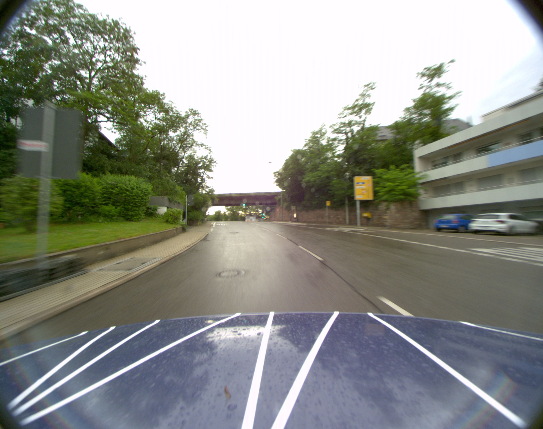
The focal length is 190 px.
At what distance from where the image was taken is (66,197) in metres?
10.1

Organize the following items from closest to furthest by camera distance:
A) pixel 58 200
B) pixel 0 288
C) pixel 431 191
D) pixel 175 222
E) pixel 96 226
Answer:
1. pixel 0 288
2. pixel 58 200
3. pixel 96 226
4. pixel 175 222
5. pixel 431 191

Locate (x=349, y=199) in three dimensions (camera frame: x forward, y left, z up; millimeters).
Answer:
(24790, -10060, 2268)

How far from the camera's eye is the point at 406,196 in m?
19.3

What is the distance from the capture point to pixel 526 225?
12.2 meters

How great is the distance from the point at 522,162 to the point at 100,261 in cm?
2518

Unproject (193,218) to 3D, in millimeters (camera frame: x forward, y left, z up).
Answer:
(27004, 11246, -282)

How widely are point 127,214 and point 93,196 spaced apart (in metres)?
2.93

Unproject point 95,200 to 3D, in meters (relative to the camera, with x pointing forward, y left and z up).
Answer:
(11.11, 10.29, 0.94)

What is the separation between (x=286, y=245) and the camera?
10.1m

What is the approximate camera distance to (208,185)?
38850 millimetres

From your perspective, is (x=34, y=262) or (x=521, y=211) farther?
(x=521, y=211)

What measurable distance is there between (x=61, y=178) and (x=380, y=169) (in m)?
24.9

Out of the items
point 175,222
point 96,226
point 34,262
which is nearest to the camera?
point 34,262

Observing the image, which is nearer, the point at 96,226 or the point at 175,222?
the point at 96,226

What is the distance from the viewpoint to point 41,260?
4263 mm

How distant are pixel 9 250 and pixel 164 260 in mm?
3802

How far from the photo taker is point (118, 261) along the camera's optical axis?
6807 millimetres

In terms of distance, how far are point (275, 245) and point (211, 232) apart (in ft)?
33.8

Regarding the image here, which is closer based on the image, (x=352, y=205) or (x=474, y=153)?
(x=474, y=153)

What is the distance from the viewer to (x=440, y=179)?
18.1 m

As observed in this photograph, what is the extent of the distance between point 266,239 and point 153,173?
2368 cm

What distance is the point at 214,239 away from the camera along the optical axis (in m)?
13.8
